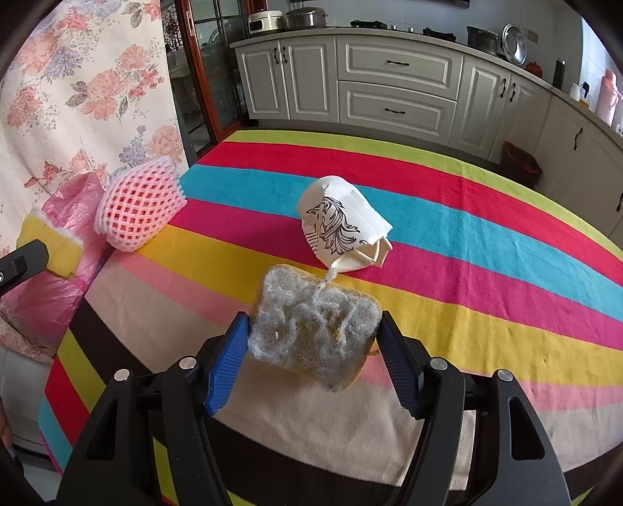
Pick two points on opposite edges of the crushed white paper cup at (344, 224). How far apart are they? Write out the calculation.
Physical size ≈ 4.8 cm
Opposite edges: (314, 253), (369, 202)
Size in the image = √((369 − 314)² + (253 − 202)²) = 75 px
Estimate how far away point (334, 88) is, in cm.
125.5
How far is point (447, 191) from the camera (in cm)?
22.5
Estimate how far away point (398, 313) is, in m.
0.153
